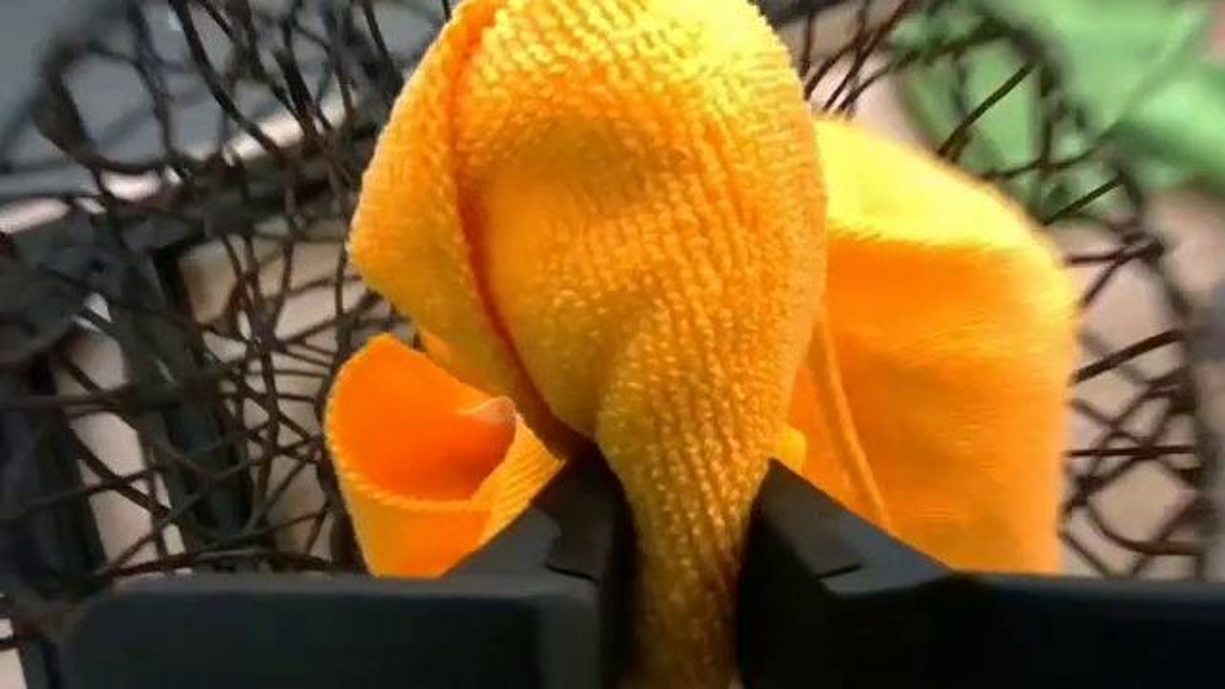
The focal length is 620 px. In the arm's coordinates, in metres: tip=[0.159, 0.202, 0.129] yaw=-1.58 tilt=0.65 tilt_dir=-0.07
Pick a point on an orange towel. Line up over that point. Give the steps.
Orange towel: pixel (674, 517)
Where the gripper would land: (673, 457)
Error right in the picture ≈ -0.004 m
Error up in the picture ≈ -0.012 m
Picture right, in the arm's axes = (cos(yaw), sin(yaw)) = (cos(-1.58), sin(-1.58)) = (-0.009, -1.000)
Picture up, in the arm's axes = (-sin(yaw), cos(yaw)) = (1.000, -0.009)
Move = error right · picture right + error up · picture up = -0.004 · (-0.009, -1.000) + (-0.012) · (1.000, -0.009) = (-0.012, 0.004) m
New position = tip + move = (0.159, 0.202) + (-0.012, 0.004) = (0.147, 0.206) m
Distance to move = √((-0.012)² + 0.004²) = 0.013 m
Lined up before the move (within 0.02 m)? 0.013 < 0.02, so yes
